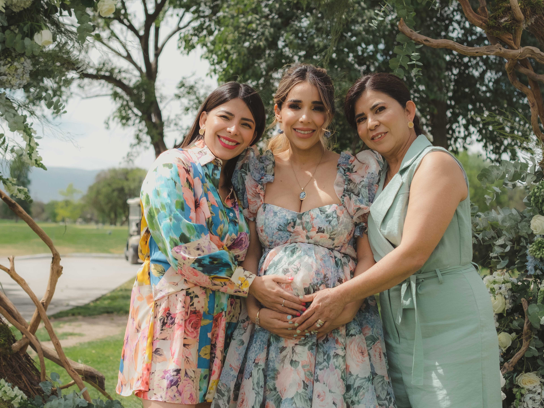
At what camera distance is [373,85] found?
2380 mm

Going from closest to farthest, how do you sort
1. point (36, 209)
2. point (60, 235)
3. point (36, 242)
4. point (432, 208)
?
point (432, 208), point (36, 242), point (60, 235), point (36, 209)

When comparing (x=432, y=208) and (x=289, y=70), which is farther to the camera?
(x=289, y=70)

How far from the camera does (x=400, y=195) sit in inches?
87.9

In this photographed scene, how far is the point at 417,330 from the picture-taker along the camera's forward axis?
219 centimetres

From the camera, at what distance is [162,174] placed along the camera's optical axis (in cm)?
221

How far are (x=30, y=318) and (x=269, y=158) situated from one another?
738 centimetres

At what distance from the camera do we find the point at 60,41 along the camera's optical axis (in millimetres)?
2977

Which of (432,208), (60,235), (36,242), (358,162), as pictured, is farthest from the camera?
(60,235)

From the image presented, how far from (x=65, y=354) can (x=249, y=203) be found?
4.51 m

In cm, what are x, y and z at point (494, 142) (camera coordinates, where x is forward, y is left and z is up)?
(837, -378, 105)

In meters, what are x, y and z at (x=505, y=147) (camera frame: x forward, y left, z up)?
(5.94, -2.83, 0.68)

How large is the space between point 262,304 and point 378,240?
608 mm

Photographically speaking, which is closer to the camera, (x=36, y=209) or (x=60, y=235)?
(x=60, y=235)

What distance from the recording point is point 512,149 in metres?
7.24

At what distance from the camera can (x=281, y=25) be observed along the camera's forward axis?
293 inches

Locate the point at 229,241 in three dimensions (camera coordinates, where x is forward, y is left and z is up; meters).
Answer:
(2.39, 0.20, -0.18)

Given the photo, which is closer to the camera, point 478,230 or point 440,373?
point 440,373

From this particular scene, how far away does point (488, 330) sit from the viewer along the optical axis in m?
2.13

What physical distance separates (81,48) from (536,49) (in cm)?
254

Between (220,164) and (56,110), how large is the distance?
3.76ft

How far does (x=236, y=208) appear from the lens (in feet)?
8.34

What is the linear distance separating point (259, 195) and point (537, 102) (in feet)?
5.43
